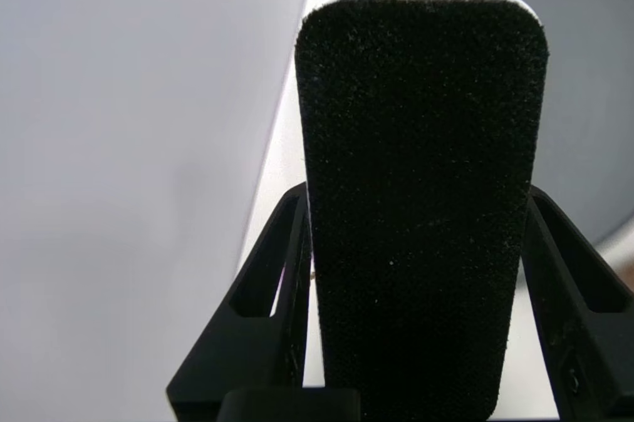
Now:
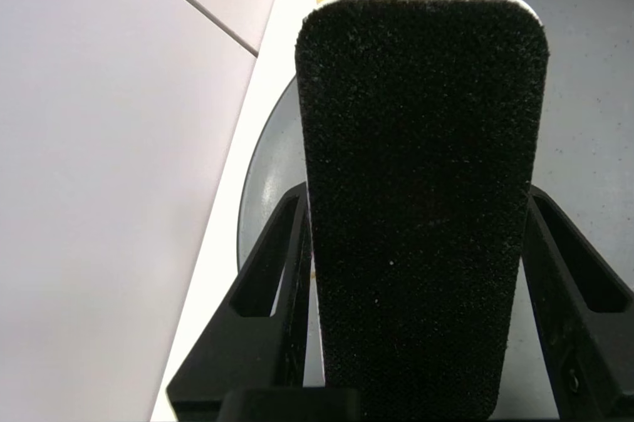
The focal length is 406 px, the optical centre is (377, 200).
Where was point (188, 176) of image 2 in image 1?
[257, 88]
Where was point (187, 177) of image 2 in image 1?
[256, 89]
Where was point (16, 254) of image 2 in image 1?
[147, 142]
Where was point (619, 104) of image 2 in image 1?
[600, 36]
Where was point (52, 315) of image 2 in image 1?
[170, 189]
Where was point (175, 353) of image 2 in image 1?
[253, 226]
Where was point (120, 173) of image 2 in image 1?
[210, 84]
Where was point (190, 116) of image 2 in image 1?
[258, 38]
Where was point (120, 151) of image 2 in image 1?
[210, 65]
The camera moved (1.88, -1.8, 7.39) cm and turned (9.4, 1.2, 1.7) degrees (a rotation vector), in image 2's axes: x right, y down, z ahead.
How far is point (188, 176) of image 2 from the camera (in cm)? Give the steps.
Same point in image 1: (257, 88)
Lens distortion: small
Without the rotation = (257, 88) rotated by (-9.4, -1.2, -1.7) degrees = (249, 160)
Parallax in x = 249 - 188 = 61 px
Pixels from centre = 249 - 377 = -128 px
Depth = (focal length × move right - pixels from centre × move ahead) / parallax = (406 × 1.88 - (-128) × 7.39) / 61 = (763.28 - (-945.92)) / 61 = 1709.2 / 61 = 28.0 cm
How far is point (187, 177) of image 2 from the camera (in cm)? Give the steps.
Same point in image 1: (256, 89)
Lens distortion: small
Without the rotation = (256, 89) rotated by (-9.4, -1.2, -1.7) degrees = (248, 161)
Parallax in x = 248 - 187 = 61 px
Pixels from centre = 248 - 377 = -129 px
Depth = (focal length × move right - pixels from centre × move ahead) / parallax = (406 × 1.88 - (-129) × 7.39) / 61 = (763.28 - (-953.31)) / 61 = 1716.59 / 61 = 28.1 cm
